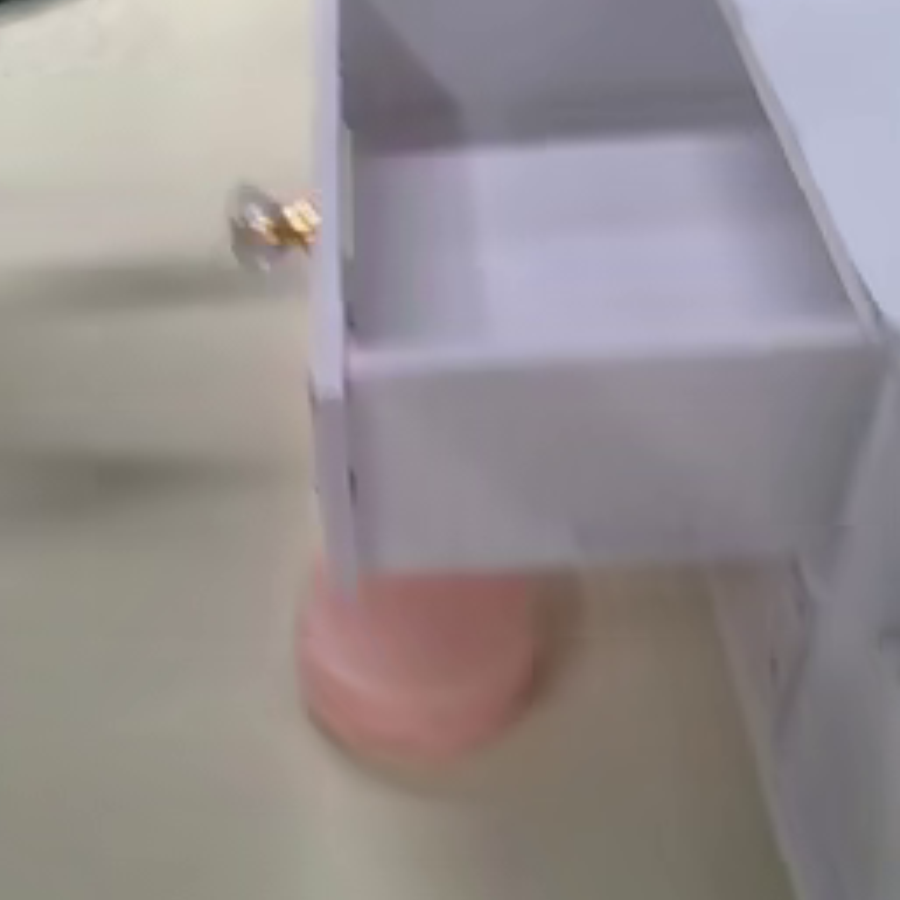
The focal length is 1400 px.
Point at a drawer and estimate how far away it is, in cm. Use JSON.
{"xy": [653, 344], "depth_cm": 20.6}
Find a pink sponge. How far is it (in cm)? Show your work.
Position in the image: (418, 667)
Endpoints: (300, 659), (537, 675)
Span in pixels = sqrt((537 - 300)^2 + (675 - 659)^2) = 238 px
Actual span: about 5.2 cm
Distance = focal length * actual span / span in pixels = 1400 * 5.2 / 238 = 30.6 cm
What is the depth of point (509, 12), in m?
0.310
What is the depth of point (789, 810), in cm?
27.1
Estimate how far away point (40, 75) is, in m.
0.512
